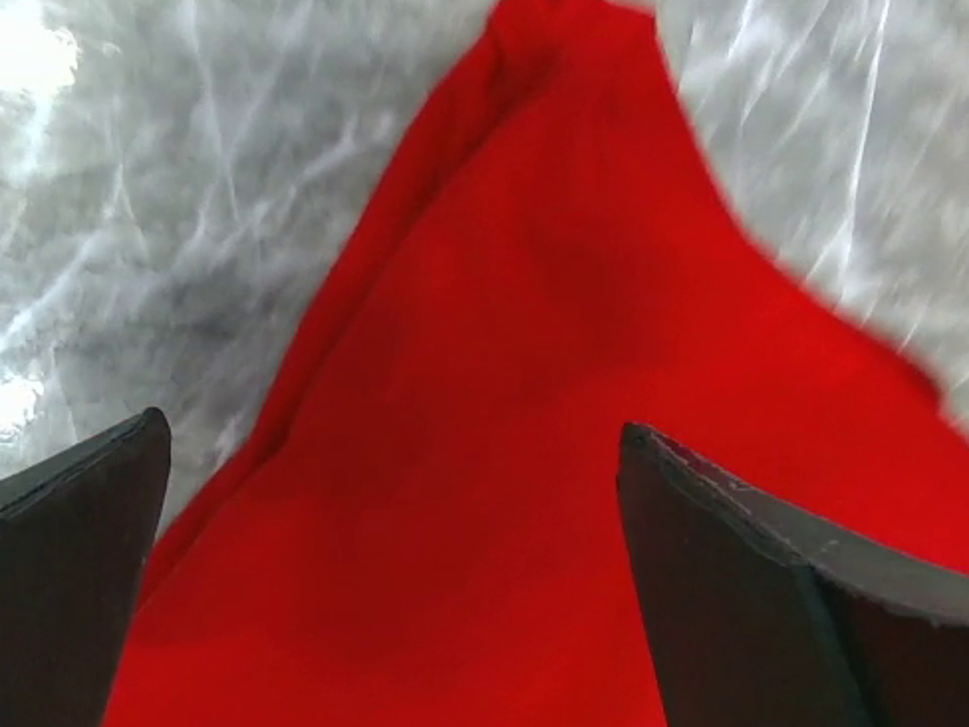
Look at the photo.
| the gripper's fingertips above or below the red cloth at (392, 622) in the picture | above |
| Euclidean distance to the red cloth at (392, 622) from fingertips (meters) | 0.091 |
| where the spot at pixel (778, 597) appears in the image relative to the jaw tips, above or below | below |
